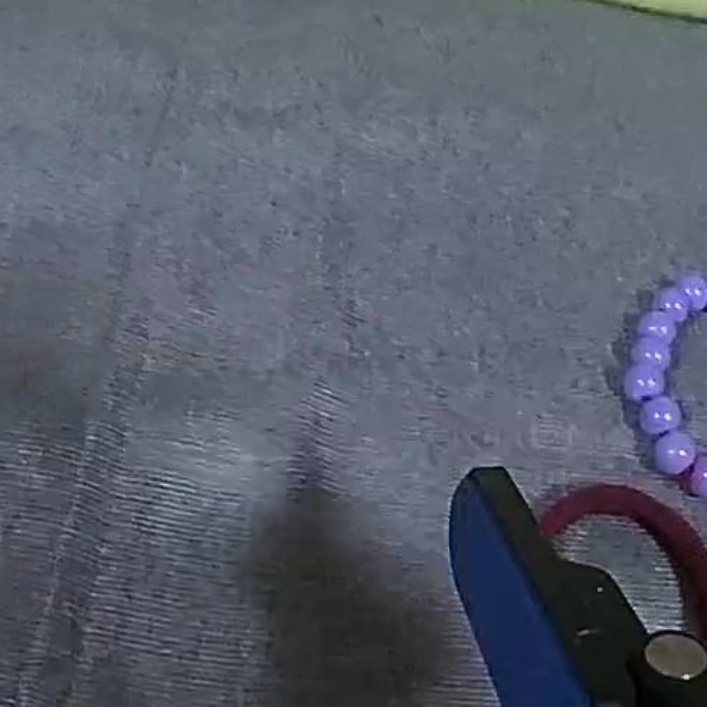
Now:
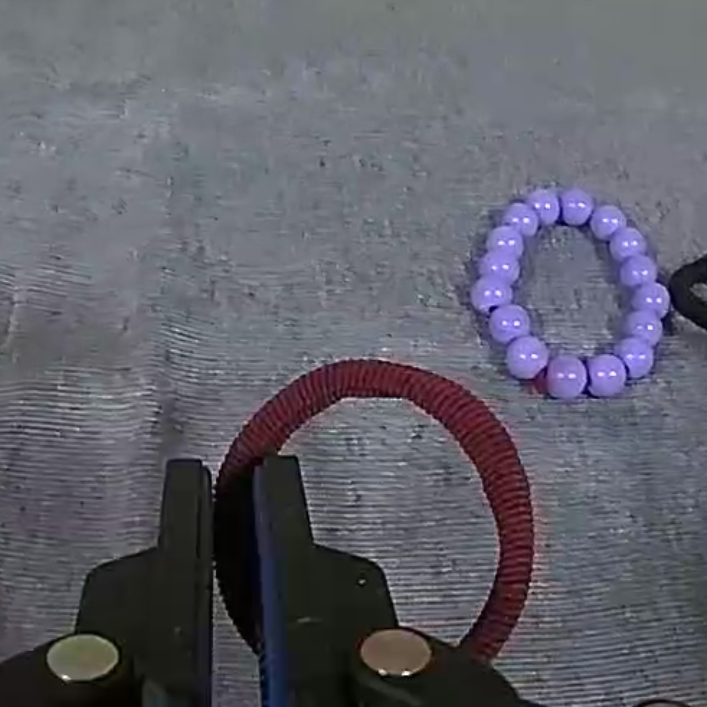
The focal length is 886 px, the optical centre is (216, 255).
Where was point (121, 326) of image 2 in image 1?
[265, 378]
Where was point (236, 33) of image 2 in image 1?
[388, 68]
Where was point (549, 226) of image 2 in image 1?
[696, 314]
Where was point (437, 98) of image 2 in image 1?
[589, 163]
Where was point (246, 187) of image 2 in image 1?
[399, 239]
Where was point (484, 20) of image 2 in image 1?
[633, 83]
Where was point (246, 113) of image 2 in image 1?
[399, 157]
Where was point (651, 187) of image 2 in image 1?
out of view
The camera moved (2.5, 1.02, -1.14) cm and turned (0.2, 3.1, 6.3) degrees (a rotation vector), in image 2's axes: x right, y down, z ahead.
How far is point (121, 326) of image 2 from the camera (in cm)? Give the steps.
In image 1: (265, 378)
Lens distortion: small
Without the rotation = (265, 378) rotated by (-0.2, -3.1, -6.3) degrees = (230, 377)
Shift in x = 230 - 121 = 109 px
Pixels from centre = 230 - 216 = 14 px
Depth = (focal length * move right - pixels from centre * move ahead) / shift = (886 * 2.5 - 14 * (-1.14)) / 109 = (2215 - (-15.96)) / 109 = 2230.96 / 109 = 20.5 cm
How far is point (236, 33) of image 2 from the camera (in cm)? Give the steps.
In image 1: (388, 68)
Lens distortion: small
Without the rotation = (388, 68) rotated by (-0.2, -3.1, -6.3) degrees = (318, 58)
Shift in x = 318 - 236 = 82 px
Pixels from centre = 318 - 216 = 102 px
Depth = (focal length * move right - pixels from centre * move ahead) / shift = (886 * 2.5 - 102 * (-1.14)) / 82 = (2215 - (-116.28)) / 82 = 2331.28 / 82 = 28.4 cm
